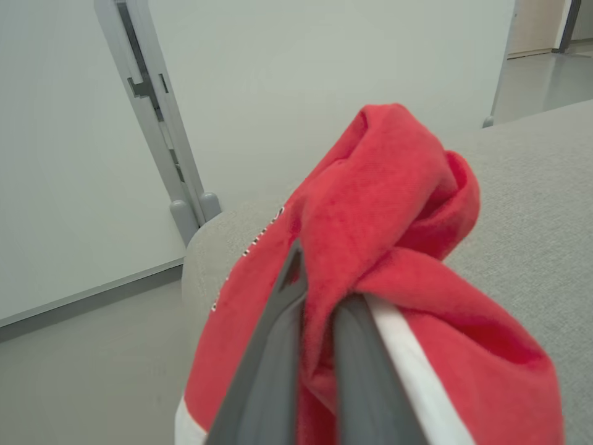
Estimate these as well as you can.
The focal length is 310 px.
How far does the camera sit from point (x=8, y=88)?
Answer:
0.532 meters
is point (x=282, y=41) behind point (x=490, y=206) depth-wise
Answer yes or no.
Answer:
Yes
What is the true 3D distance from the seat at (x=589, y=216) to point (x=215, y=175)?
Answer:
0.684 meters
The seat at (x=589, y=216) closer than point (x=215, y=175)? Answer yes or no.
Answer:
Yes
